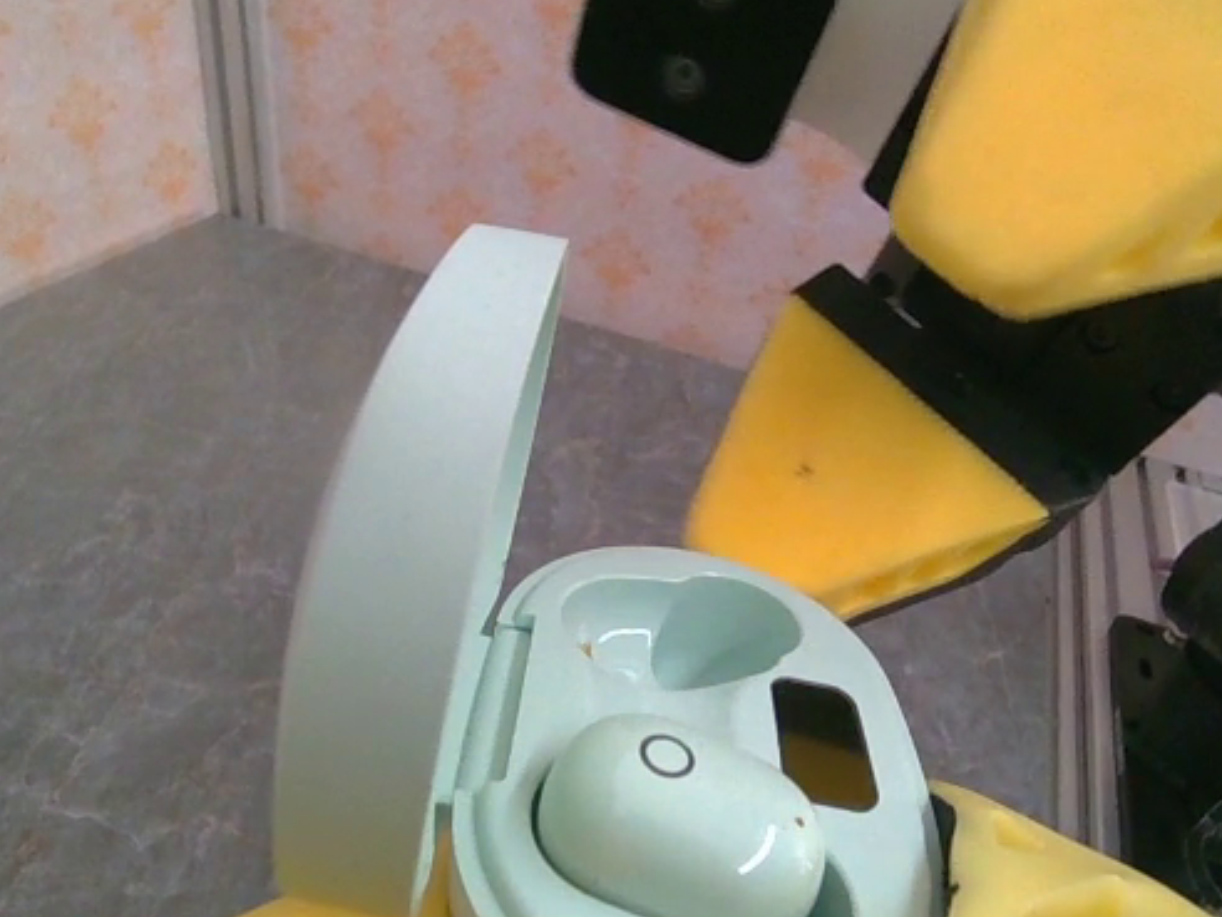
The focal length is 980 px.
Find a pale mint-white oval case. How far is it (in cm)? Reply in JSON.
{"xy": [433, 702], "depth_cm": 6.2}
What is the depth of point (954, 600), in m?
0.565
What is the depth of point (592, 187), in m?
0.760
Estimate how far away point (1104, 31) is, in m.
0.081
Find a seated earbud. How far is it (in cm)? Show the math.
Pixel: (659, 818)
Edges: (555, 765), (816, 898)
Size in pixels = sqrt((816 - 555)**2 + (898 - 765)**2) = 293 px
Real size ~ 2.0 cm
Depth = focal length * real size / size in pixels = 980 * 2.0 / 293 = 6.7 cm
